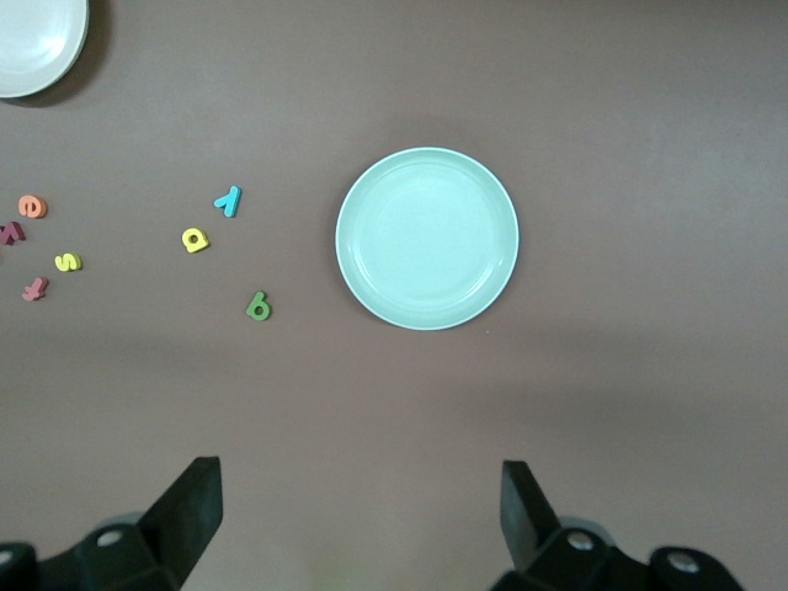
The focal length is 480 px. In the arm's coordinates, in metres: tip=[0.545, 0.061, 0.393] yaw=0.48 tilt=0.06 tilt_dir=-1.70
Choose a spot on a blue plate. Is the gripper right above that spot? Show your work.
Blue plate: pixel (427, 237)
Going straight down, the gripper lands at: (396, 292)
Offset right in the picture ≈ 0.036 m
Offset up in the picture ≈ 0.062 m
Picture right, in the arm's axes = (cos(yaw), sin(yaw)) = (cos(0.48), sin(0.48)) = (0.887, 0.462)
Picture up, in the arm's axes = (-sin(yaw), cos(yaw)) = (-0.462, 0.887)
Move = offset right * picture right + offset up * picture up = 0.036 * (0.887, 0.462) + 0.062 * (-0.462, 0.887) = (0.003, 0.072) m
New position = tip + move = (0.545, 0.061) + (0.003, 0.072) = (0.548, 0.133) m
Distance to move = sqrt(0.003^2 + 0.072^2) = 0.072 m
Lined up (within 0.02 m)? 0.072 >= 0.02, so no
